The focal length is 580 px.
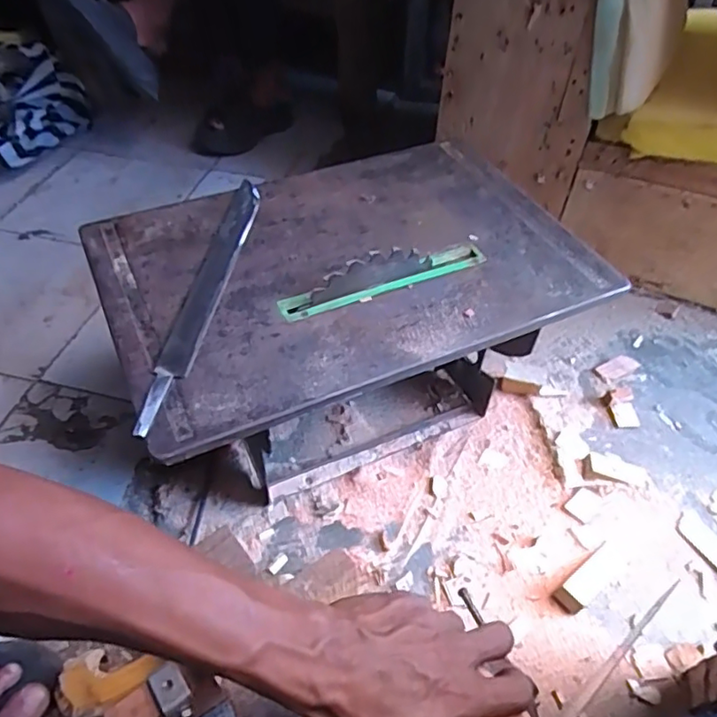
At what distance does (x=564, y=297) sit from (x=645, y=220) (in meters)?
0.412

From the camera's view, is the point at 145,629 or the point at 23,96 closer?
the point at 145,629

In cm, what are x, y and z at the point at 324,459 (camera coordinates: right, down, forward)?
(-4.3, 12.8, 73.4)

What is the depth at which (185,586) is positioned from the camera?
312 mm

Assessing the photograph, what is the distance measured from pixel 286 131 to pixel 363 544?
3.055 feet

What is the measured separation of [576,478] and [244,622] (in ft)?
1.687

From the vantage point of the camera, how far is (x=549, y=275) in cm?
61.9

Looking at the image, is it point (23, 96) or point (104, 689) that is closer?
point (104, 689)

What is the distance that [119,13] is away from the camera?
0.989 metres

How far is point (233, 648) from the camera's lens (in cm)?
31.4

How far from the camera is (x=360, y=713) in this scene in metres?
0.326

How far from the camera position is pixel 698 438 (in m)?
0.772

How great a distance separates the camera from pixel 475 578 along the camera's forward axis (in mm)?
637

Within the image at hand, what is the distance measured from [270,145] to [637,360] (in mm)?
846

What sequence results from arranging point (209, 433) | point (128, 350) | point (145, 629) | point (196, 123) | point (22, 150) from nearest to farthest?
point (145, 629)
point (209, 433)
point (128, 350)
point (22, 150)
point (196, 123)

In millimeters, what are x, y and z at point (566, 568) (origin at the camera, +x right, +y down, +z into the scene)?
(229, 232, 644)

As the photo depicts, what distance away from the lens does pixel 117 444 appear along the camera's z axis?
2.368 ft

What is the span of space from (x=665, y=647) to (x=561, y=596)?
0.105 meters

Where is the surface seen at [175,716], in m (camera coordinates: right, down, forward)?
(-0.154, 0.302, 0.483)

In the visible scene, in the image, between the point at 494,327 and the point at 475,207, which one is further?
the point at 475,207

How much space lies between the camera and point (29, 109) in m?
1.111

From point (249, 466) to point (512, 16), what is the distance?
69.9 centimetres

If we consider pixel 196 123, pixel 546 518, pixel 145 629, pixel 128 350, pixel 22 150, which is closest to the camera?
pixel 145 629
